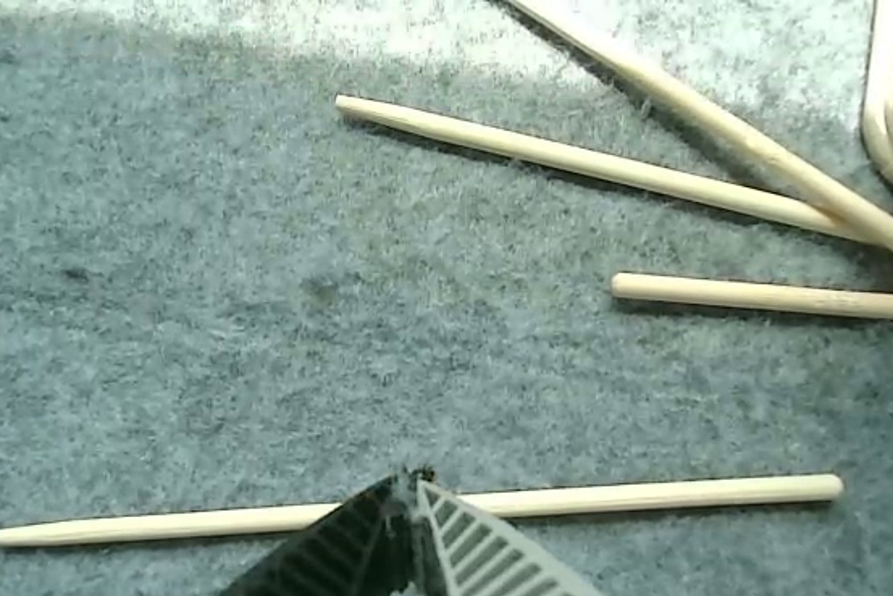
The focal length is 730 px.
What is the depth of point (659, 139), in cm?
17.7
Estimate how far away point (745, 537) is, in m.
0.16
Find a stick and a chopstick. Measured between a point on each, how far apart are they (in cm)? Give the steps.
Stick: at (557, 501), depth ≈ 16.2 cm
Chopstick: at (449, 130), depth ≈ 17.8 cm
Difference in the image plane ≈ 9.1 cm
Depth difference = 17.8 − 16.2 = 1.6 cm
Straight-line distance = √(difference in the image plane² + depth difference²) = √(9.1² + 1.6²) = 9.2 cm
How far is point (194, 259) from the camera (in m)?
0.18
